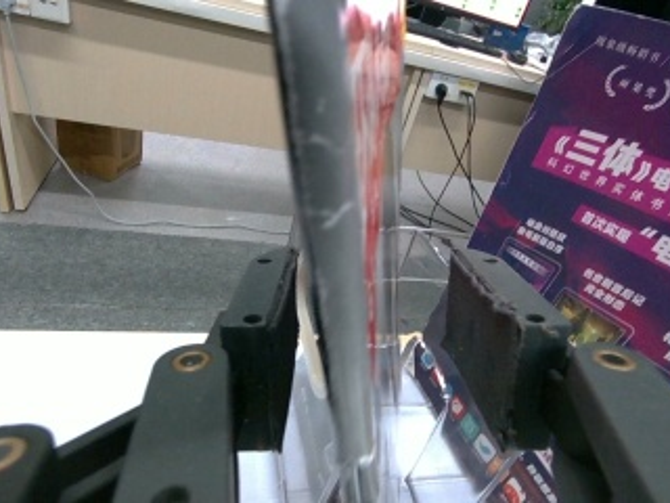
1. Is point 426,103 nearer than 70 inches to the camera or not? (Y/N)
Y
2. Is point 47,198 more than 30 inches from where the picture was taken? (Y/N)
Y
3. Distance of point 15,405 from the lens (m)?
It's roughly 0.266 meters from the lens.
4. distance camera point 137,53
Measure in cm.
Approximately 122.8 centimeters.
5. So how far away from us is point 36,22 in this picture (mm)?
Approximately 1137 millimeters.
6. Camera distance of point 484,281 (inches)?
Roughly 3.6 inches.
